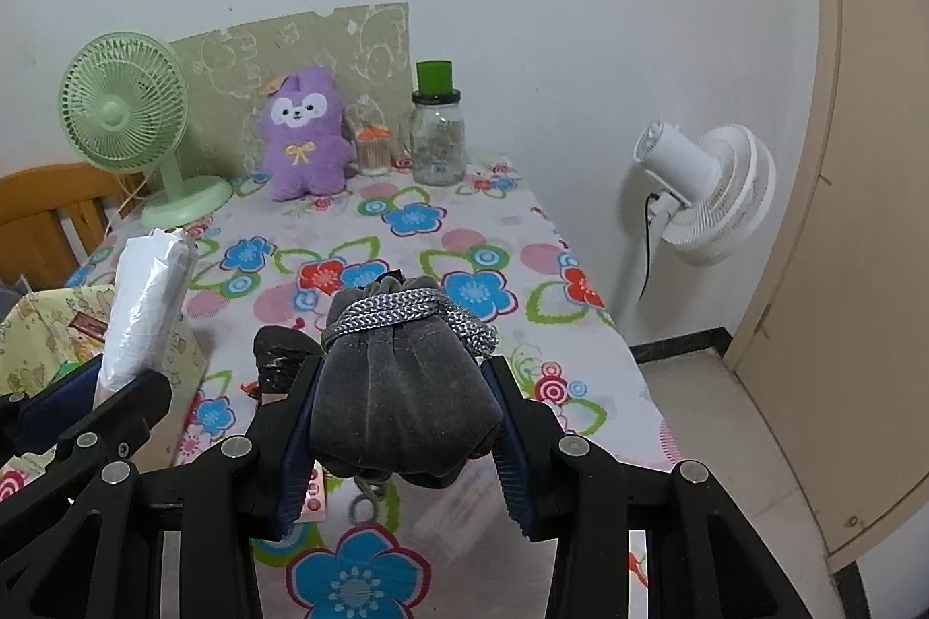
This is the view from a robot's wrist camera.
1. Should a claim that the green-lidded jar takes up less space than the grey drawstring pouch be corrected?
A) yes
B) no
A
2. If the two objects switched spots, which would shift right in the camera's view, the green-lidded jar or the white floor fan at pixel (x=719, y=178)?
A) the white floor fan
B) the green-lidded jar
B
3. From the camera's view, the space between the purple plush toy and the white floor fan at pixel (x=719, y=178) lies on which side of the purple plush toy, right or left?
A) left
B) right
B
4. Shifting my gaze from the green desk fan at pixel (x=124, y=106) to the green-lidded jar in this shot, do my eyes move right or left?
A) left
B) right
B
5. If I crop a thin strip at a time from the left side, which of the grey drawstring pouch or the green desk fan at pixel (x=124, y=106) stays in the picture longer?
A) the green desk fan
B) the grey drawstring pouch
B
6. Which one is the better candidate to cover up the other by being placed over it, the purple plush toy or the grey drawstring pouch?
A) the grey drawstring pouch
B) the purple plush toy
B
